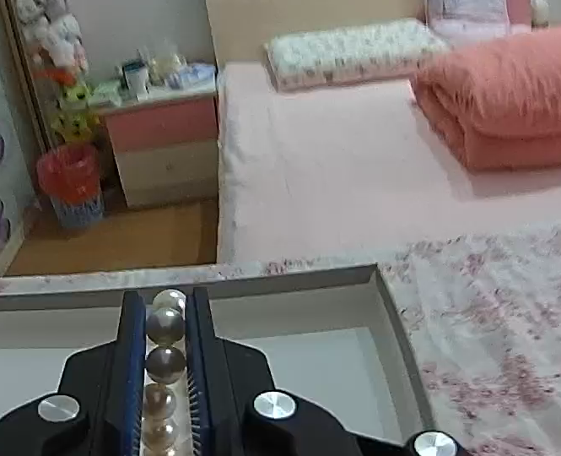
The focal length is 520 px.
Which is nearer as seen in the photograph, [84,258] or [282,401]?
[282,401]

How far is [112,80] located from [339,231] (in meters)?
1.471

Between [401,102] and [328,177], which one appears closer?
[328,177]

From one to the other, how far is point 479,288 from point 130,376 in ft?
1.088

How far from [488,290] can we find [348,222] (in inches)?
27.27

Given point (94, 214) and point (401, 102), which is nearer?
point (401, 102)

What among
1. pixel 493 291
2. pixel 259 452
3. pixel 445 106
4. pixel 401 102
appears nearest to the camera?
pixel 259 452

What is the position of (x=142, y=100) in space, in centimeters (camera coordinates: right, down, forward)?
(-51.7, -48.7, 189.1)

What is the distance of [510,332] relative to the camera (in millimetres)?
322

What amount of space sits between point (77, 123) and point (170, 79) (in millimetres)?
442

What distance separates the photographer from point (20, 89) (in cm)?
203.7

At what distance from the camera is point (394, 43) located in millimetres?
1804

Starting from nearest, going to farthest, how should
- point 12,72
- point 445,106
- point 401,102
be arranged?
1. point 445,106
2. point 401,102
3. point 12,72

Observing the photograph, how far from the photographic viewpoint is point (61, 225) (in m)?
2.023

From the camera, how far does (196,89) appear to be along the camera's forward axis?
190.4 centimetres

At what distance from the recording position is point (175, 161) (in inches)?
79.21

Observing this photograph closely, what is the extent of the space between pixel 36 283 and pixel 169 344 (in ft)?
1.138

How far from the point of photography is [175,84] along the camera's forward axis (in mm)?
1952

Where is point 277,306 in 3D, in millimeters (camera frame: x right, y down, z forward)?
(-1, 54, 358)

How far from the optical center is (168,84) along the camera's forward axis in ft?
6.475

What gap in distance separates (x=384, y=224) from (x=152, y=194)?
1274mm

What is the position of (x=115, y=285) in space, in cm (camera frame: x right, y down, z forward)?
(-12.8, 4.6, 39.6)

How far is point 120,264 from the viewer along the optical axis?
5.815ft
